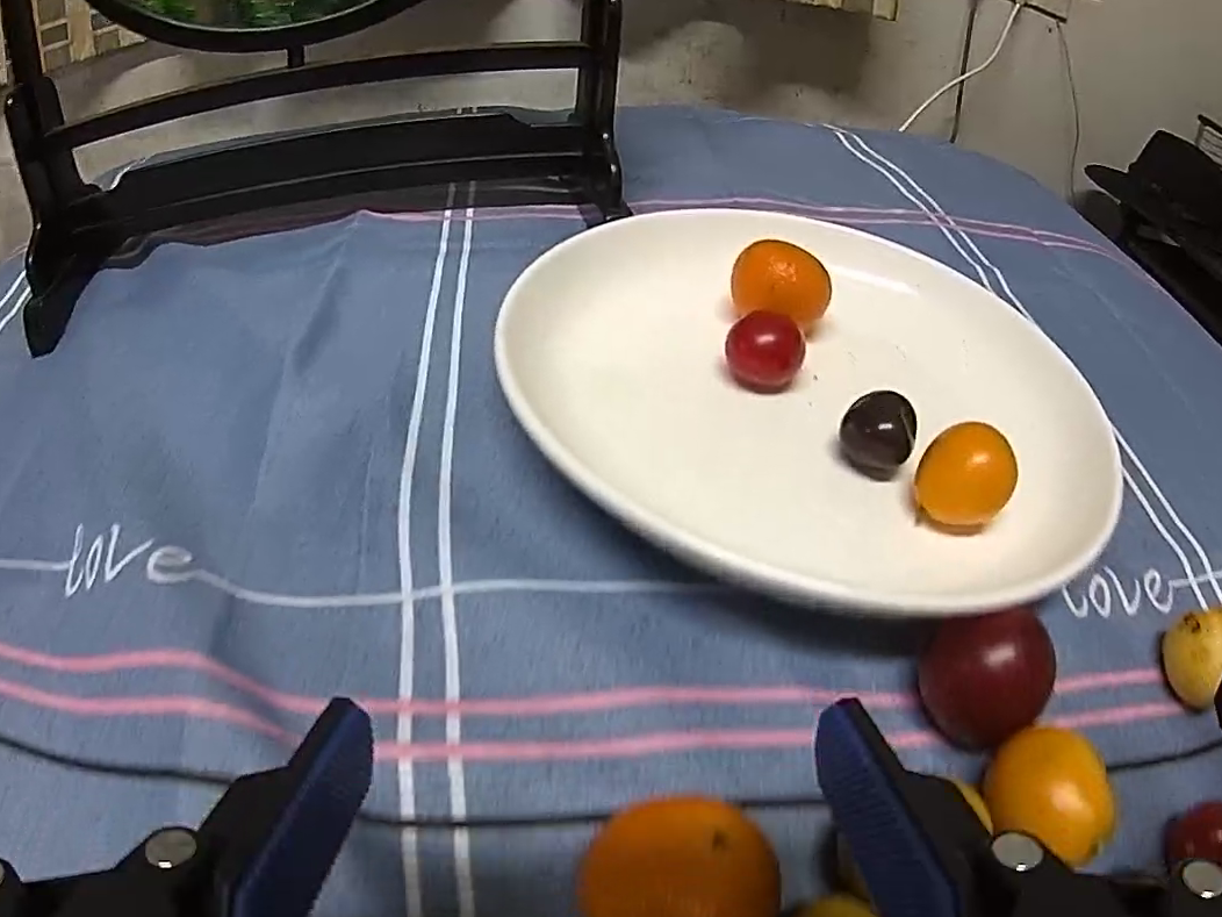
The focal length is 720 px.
**Question:** Sorting the red cherry tomato @ (762,343) and the big orange @ (678,883) by pixel row counted from the top, largest first, which ends up first in the list: the big orange @ (678,883) or the red cherry tomato @ (762,343)?
**Answer:** the big orange

**Question:** If the true camera distance of the big orange @ (678,883) were mistakenly recorded as the distance of the red cherry tomato @ (762,343), would the recorded value for the red cherry tomato @ (762,343) be too high or too low?
**Answer:** too low

**Question:** Scanning the photo from top to bottom, do you reach the big orange @ (678,883) before the red cherry tomato @ (762,343)?
**Answer:** no

